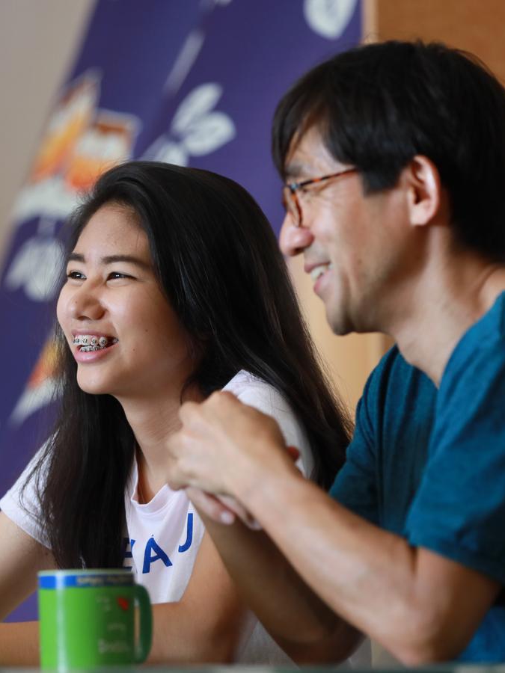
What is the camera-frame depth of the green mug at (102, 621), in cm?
226.3
